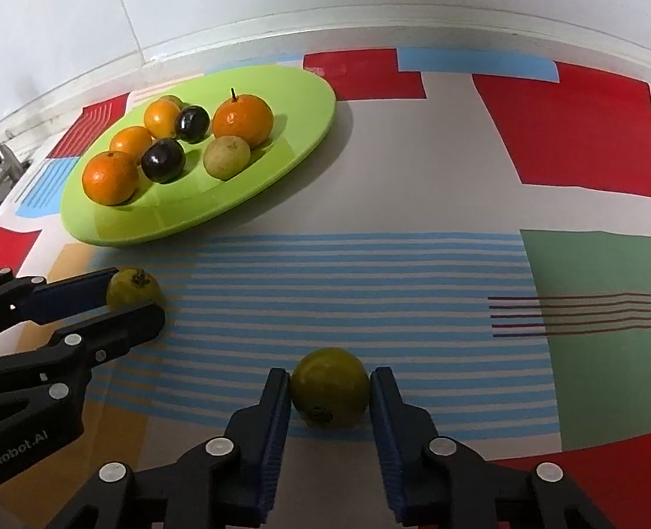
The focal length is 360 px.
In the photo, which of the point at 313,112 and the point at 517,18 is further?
the point at 517,18

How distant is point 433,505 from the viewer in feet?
0.203

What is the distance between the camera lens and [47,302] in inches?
5.20

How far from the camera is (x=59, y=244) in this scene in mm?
215

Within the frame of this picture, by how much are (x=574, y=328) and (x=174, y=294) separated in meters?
0.188

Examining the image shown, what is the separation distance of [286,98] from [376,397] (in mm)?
230

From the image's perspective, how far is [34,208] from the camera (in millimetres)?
256

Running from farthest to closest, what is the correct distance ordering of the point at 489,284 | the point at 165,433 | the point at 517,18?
1. the point at 517,18
2. the point at 489,284
3. the point at 165,433

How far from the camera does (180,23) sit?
0.292 m

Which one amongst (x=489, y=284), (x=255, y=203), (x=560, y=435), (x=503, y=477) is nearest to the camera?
(x=503, y=477)

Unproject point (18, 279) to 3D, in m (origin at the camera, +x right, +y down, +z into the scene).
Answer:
(-0.150, 0.005, 0.130)

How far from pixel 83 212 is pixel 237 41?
0.725 feet

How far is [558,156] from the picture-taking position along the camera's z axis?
19.7 centimetres

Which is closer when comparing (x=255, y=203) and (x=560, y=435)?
(x=560, y=435)

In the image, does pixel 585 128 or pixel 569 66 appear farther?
pixel 569 66

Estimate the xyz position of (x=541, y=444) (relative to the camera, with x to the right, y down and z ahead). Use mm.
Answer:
(79, 65, 103)

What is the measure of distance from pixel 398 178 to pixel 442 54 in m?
0.175

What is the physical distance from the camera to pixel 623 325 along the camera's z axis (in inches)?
4.83

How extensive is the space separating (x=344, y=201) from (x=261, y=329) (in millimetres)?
82

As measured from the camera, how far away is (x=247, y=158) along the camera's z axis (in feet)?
0.670

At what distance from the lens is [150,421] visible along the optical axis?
5.09 inches

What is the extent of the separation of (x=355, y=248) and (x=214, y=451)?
117 millimetres

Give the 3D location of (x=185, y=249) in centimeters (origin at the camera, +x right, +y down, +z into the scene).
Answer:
(-7.6, -0.9, 18.7)
